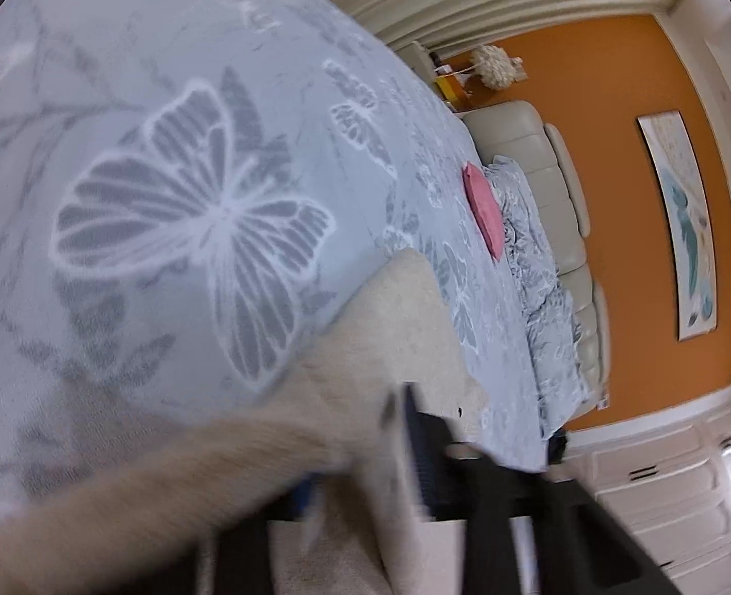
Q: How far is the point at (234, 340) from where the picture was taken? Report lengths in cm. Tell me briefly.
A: The depth is 10.1 centimeters.
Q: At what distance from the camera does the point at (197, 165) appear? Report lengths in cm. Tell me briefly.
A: 10.0 centimeters from the camera.
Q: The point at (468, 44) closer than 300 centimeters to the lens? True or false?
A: true
